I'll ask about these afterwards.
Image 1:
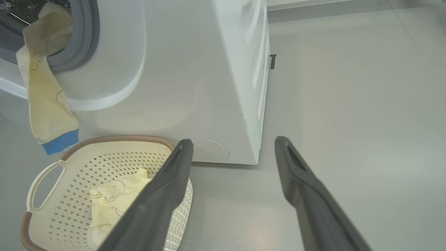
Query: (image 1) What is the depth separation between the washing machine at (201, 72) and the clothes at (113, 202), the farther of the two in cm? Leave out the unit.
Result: 20.5
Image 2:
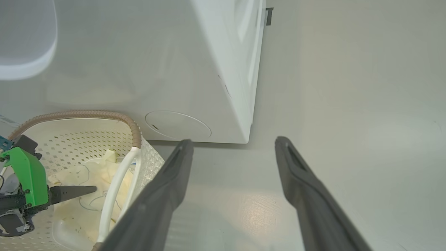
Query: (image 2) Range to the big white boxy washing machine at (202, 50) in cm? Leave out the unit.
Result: 18.8
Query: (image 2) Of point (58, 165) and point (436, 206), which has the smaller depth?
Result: point (436, 206)
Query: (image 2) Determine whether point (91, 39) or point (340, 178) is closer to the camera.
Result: point (91, 39)
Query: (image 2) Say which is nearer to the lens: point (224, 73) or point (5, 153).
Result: point (224, 73)
